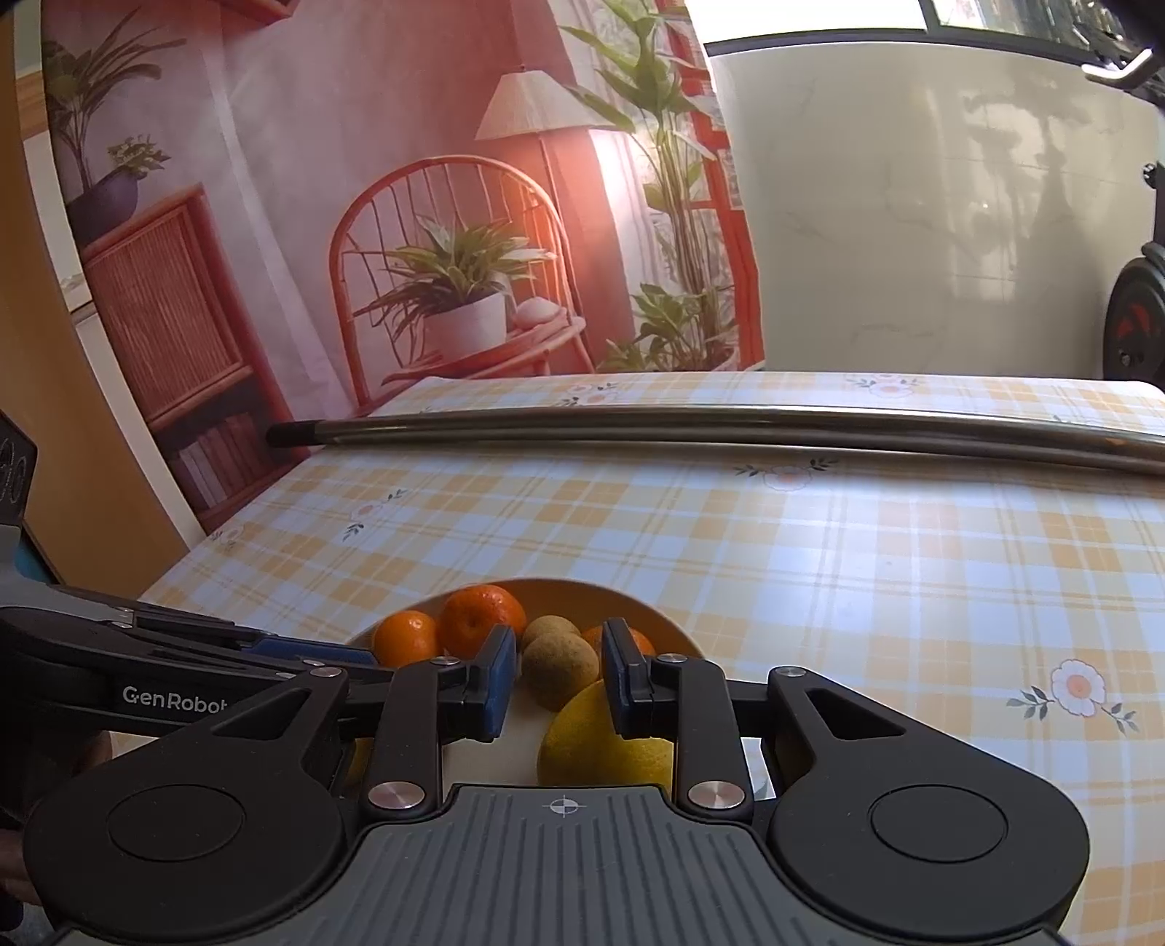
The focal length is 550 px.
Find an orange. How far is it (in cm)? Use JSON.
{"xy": [471, 612], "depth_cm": 23.3}
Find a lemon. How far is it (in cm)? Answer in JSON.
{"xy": [584, 750], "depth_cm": 12.5}
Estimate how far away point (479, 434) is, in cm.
47.1
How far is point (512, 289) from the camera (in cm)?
85.1
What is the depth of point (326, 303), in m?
0.708
